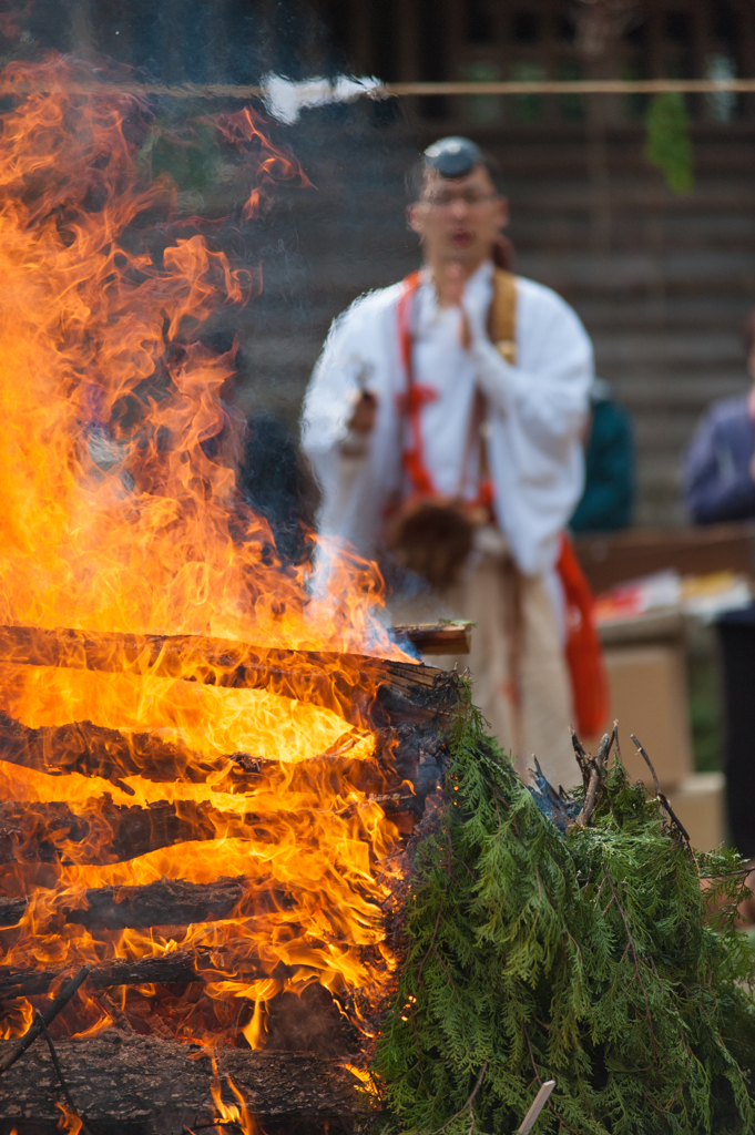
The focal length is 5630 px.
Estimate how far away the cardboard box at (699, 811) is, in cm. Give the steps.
Endpoints: (699, 772), (700, 851)
Physical size: about 15.9 cm
Size in pixels = sqrt((700 - 699)^2 + (851 - 772)^2) = 79 px
Distance from the camera = focal length * physical size / size in pixels = 5630 * 15.9 / 79 = 1133.1 cm
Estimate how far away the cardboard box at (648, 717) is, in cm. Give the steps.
Endpoints: (652, 644), (665, 792)
Physical size: about 30.1 cm
Size in pixels = sqrt((665 - 652)^2 + (792 - 644)^2) = 149 px
Distance from the camera = focal length * physical size / size in pixels = 5630 * 30.1 / 149 = 1137.3 cm
